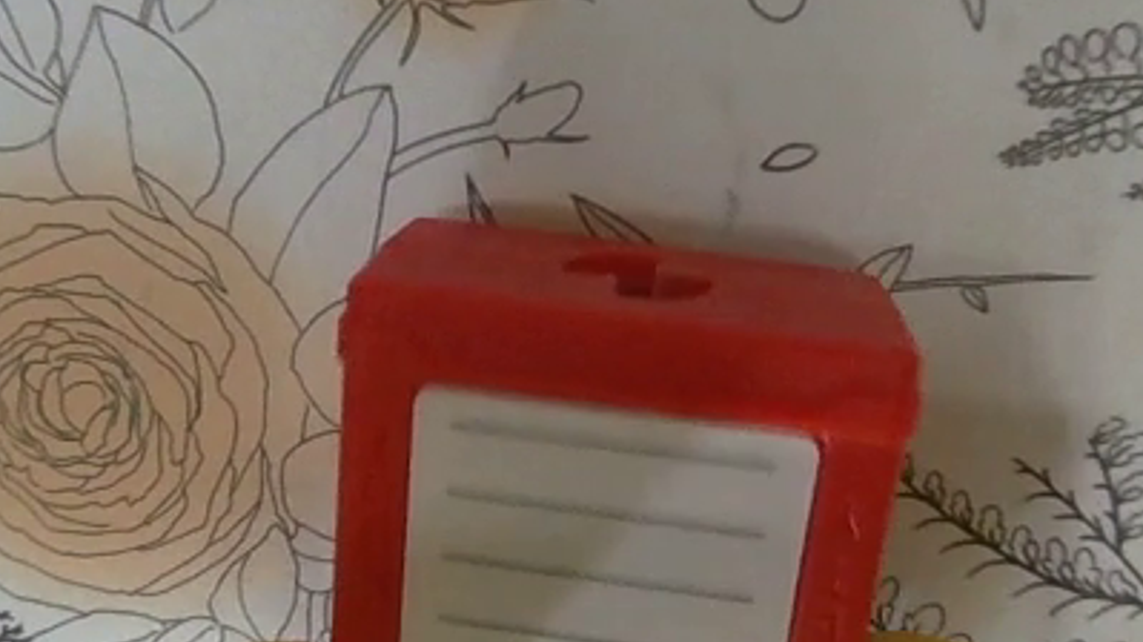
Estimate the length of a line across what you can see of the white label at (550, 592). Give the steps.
Physical size ≈ 2.7 cm
Edge pixels: (407, 572), (790, 626)
Apparent size = √((790 - 407)² + (626 - 572)²) = 387 px
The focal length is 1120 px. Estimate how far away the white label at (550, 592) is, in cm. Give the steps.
Distance from the camera = focal length × physical size / apparent size = 1120 × 2.7 / 387 = 7.8 cm
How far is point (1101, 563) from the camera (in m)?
0.10
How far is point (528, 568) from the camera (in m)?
0.08
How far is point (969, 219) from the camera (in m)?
0.09
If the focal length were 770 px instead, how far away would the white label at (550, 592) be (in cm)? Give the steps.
Distance from the camera = focal length × physical size / apparent size = 770 × 2.7 / 387 = 5.4 cm
